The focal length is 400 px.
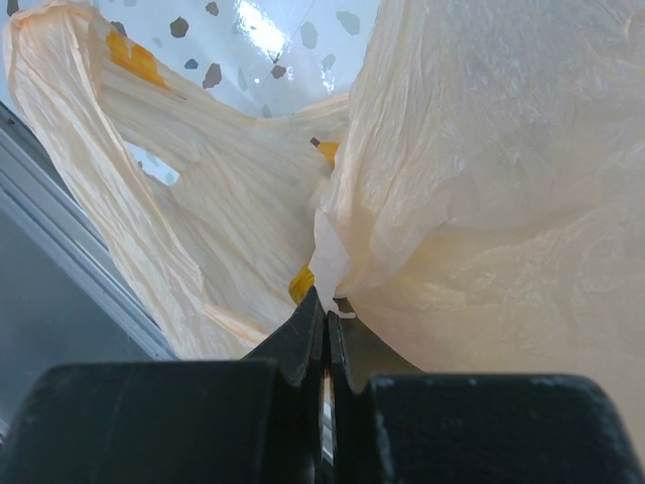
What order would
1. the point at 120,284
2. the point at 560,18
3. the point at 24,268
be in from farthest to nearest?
the point at 24,268
the point at 120,284
the point at 560,18

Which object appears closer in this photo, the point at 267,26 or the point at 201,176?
the point at 201,176

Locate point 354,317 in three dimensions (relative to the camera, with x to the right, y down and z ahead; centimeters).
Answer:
(0.7, 1.9, 11.3)

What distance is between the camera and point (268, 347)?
0.292 feet

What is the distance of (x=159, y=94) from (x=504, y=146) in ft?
0.610

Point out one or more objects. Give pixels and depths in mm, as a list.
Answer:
- crinkly translucent peach plastic bag (484, 183): 216 mm

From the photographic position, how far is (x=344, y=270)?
0.435 ft

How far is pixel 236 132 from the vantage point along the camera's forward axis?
0.253 meters

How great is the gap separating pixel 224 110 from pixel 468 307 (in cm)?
19.3

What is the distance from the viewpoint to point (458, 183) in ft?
0.682

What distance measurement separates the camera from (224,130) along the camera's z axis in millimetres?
247

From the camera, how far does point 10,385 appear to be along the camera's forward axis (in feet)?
1.851

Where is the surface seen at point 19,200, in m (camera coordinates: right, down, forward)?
(-0.325, -0.050, 0.409)

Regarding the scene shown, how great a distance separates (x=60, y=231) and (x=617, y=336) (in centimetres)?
48.5

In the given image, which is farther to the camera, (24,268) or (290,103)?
(24,268)

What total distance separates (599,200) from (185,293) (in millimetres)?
229

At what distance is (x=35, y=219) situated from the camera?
41.0cm

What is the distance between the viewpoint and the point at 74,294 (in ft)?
1.428
